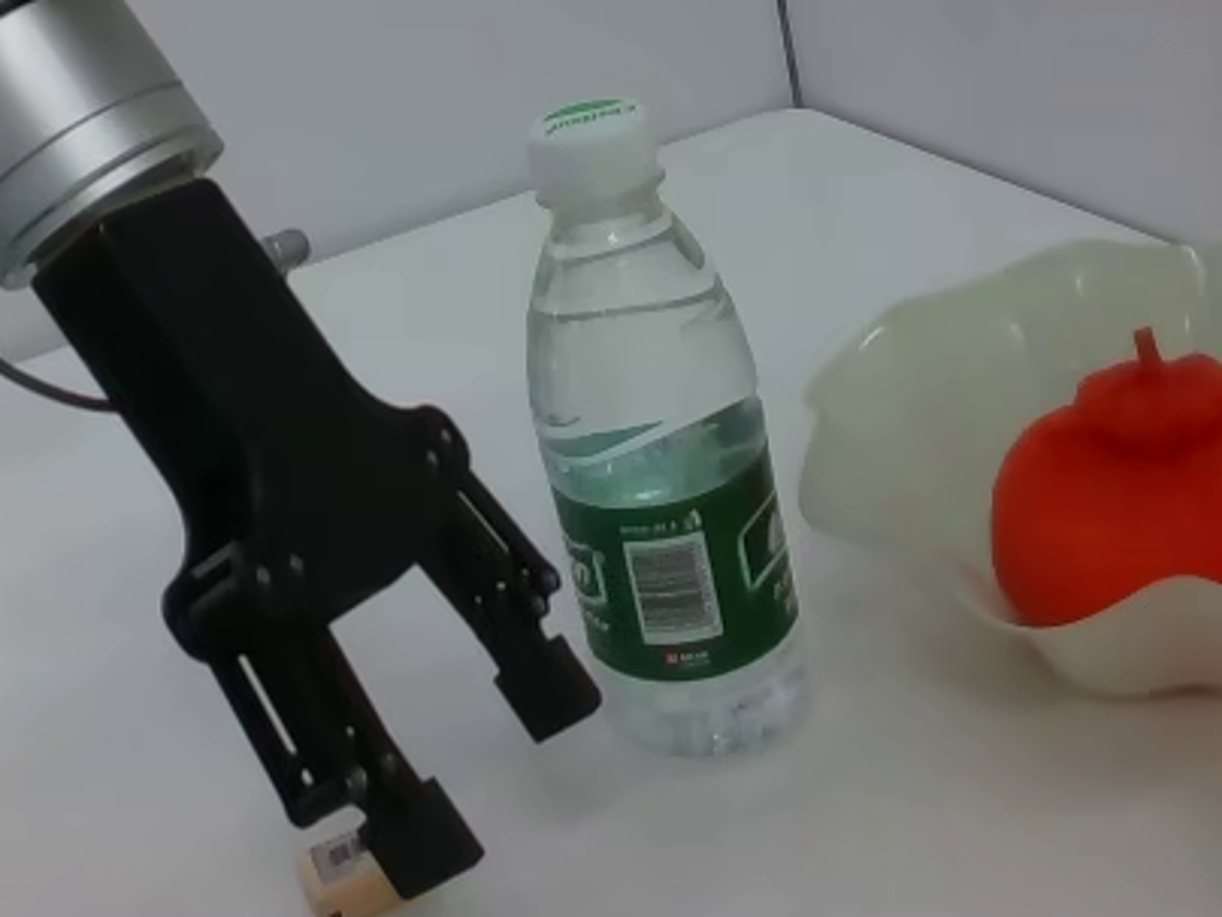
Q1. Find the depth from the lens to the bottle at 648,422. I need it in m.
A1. 0.462 m

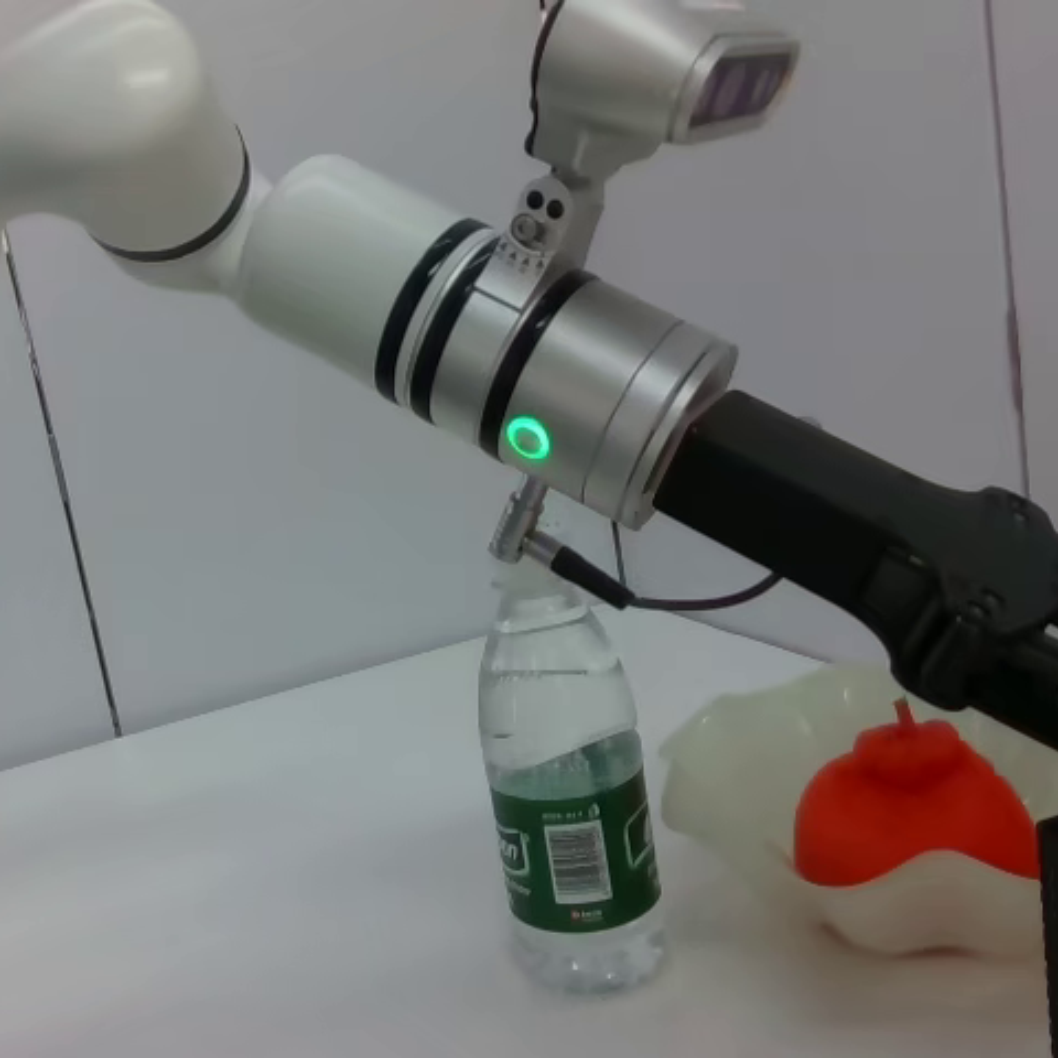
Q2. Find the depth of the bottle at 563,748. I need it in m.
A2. 0.494 m

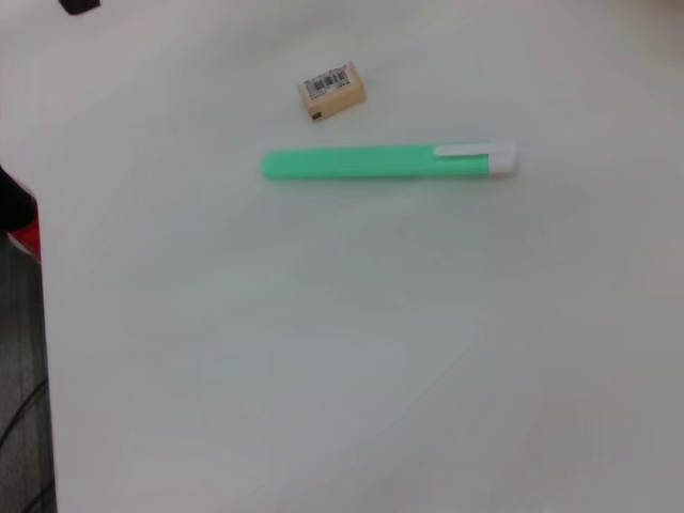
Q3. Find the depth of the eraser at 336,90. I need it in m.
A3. 0.340 m

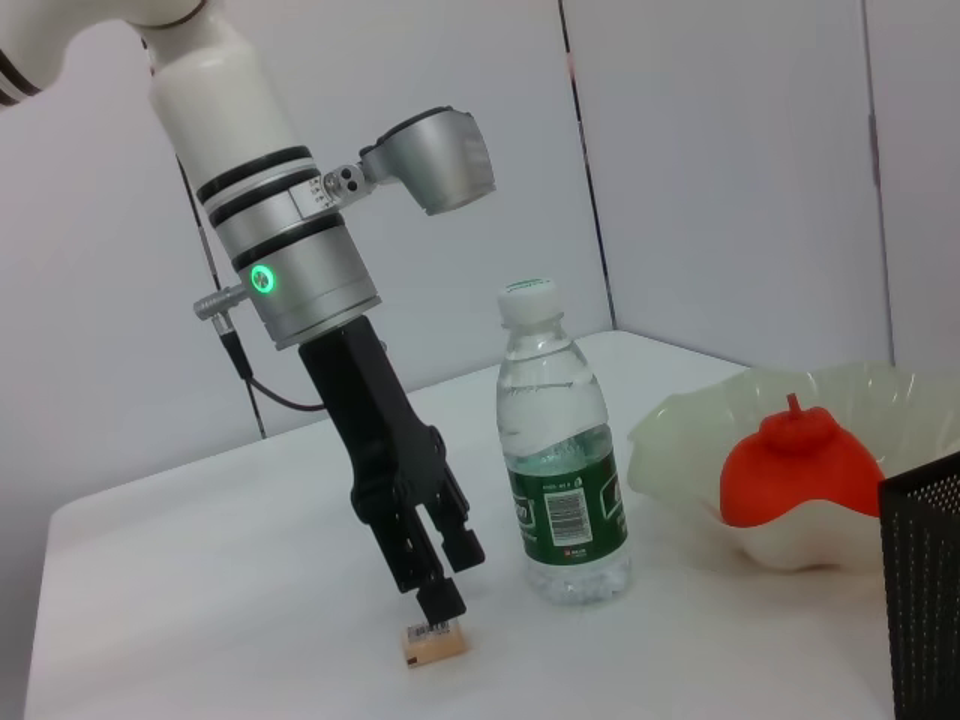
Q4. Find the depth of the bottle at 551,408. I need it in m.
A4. 0.473 m

